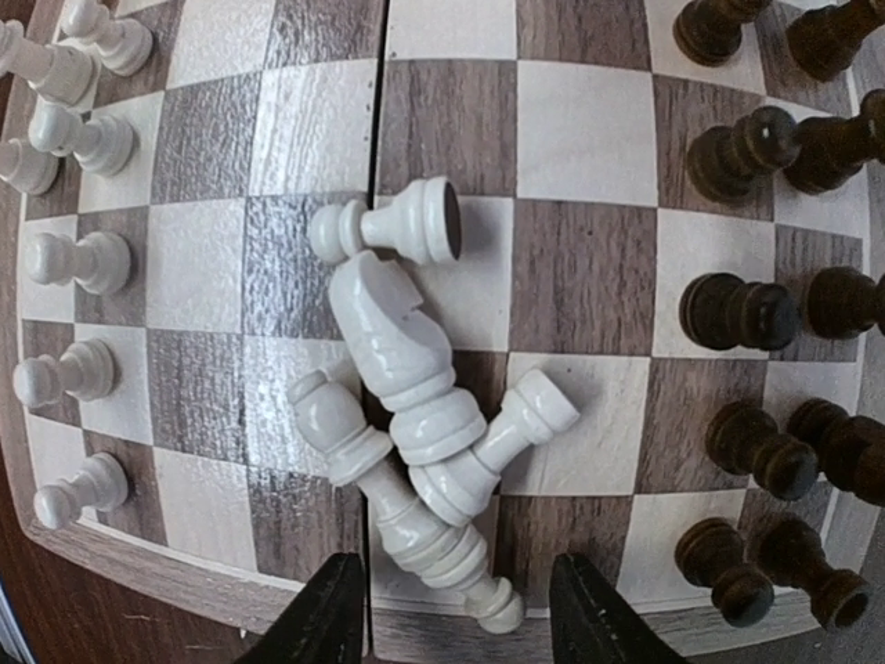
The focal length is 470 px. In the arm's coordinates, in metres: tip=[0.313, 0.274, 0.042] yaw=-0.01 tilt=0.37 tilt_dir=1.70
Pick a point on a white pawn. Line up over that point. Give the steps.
White pawn: at (450, 556)
Where the gripper would land: (457, 579)
Error right in the image ≈ 0.000 m
Error up in the image ≈ 0.012 m
Image right, in the arm's axes = (cos(yaw), sin(yaw)) = (cos(-0.01), sin(-0.01)) = (1.000, -0.010)
Image up, in the arm's axes = (-sin(yaw), cos(yaw)) = (0.010, 1.000)
Move = error right × image right + error up × image up = 0.000 × (1.000, -0.010) + 0.012 × (0.010, 1.000) = (0.000, 0.012) m
Goal = tip + move = (0.313, 0.274) + (0.000, 0.012) = (0.313, 0.286) m
Length of the move = √(0.000² + 0.012²) = 0.012 m
Lined up to begin with (within 0.02 m)? 0.012 < 0.02, so yes
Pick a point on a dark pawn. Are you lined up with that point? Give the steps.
Dark pawn: at (711, 547)
Where the gripper would land: (457, 579)
Error right in the image ≈ 0.056 m
Error up in the image ≈ 0.006 m
Image right, in the arm's axes = (cos(yaw), sin(yaw)) = (cos(-0.01), sin(-0.01)) = (1.000, -0.010)
Image up, in the arm's axes = (-sin(yaw), cos(yaw)) = (0.010, 1.000)
Move = error right × image right + error up × image up = 0.056 × (1.000, -0.010) + 0.006 × (0.010, 1.000) = (0.056, 0.005) m
Goal = tip + move = (0.313, 0.274) + (0.056, 0.005) = (0.369, 0.279) m
Length of the move = √(0.056² + 0.005²) = 0.056 m
Lined up (within 0.02 m)? 0.056 ≥ 0.02, so no
